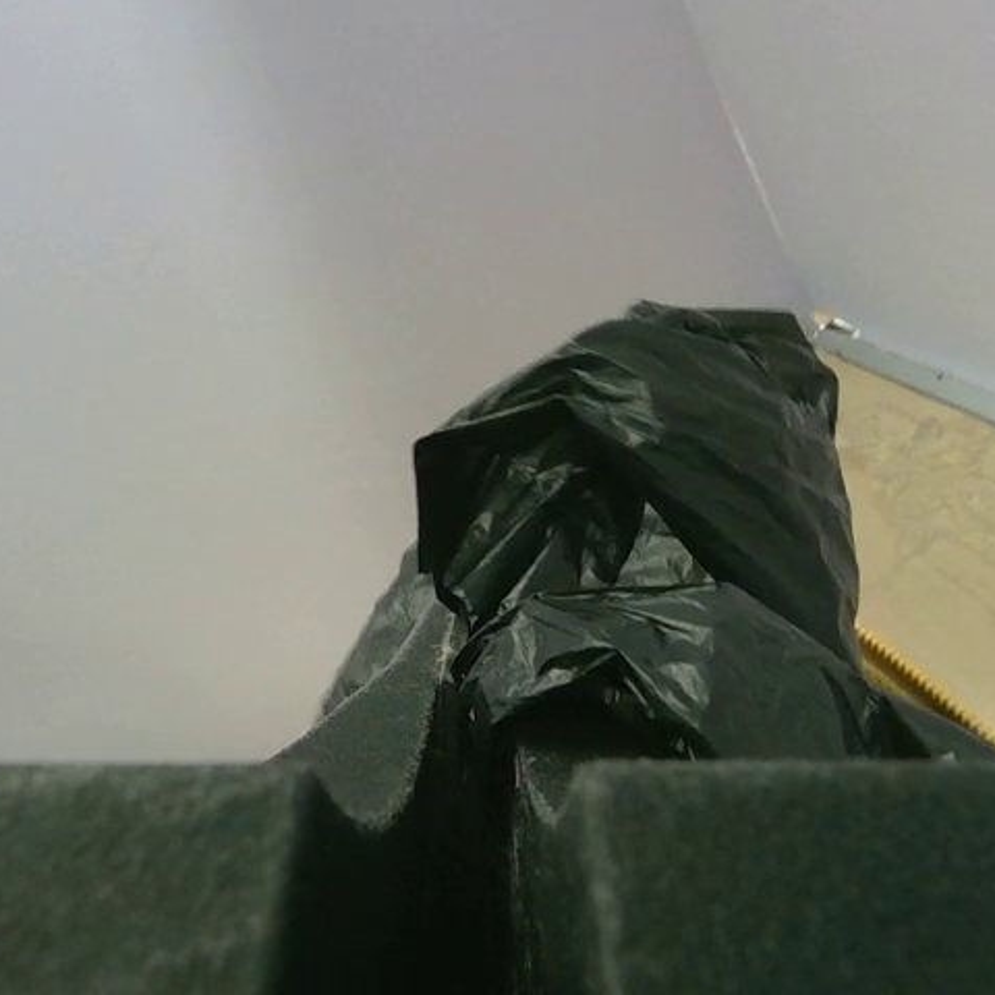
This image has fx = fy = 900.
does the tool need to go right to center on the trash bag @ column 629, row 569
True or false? true
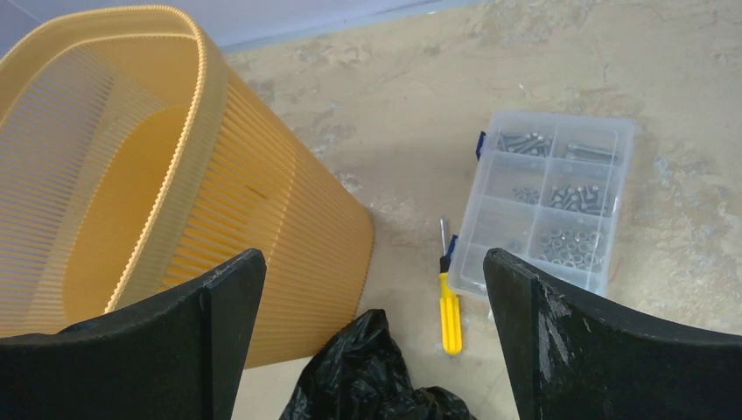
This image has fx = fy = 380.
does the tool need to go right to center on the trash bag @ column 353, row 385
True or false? false
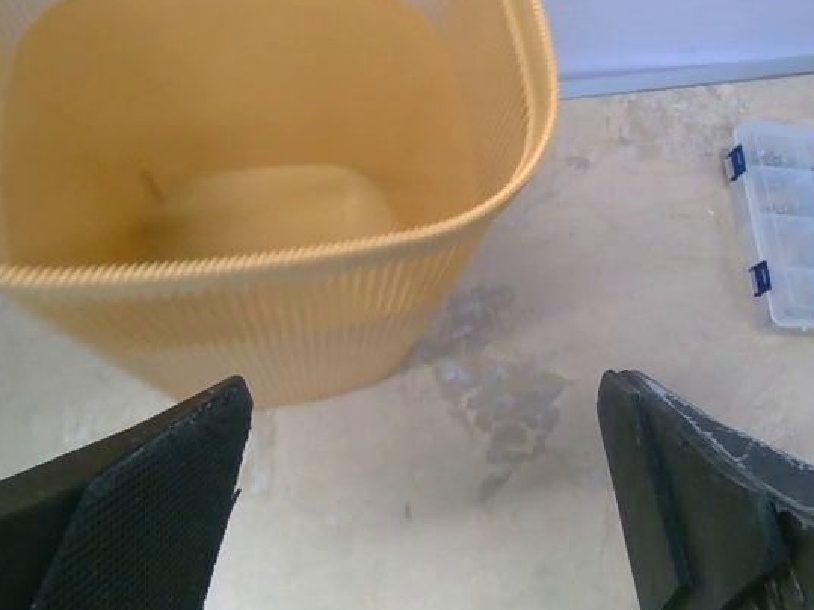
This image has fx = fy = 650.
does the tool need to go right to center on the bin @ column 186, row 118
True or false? false
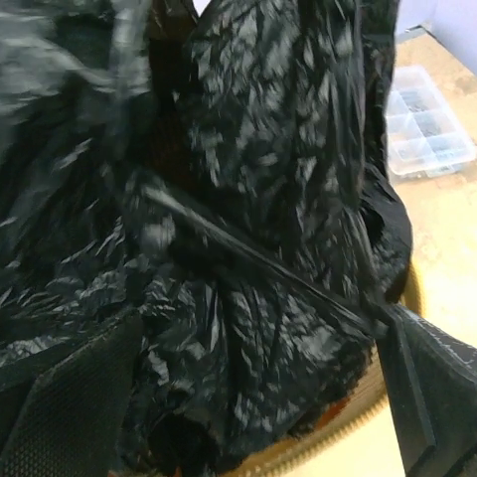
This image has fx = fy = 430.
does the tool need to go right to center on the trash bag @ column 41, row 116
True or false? false
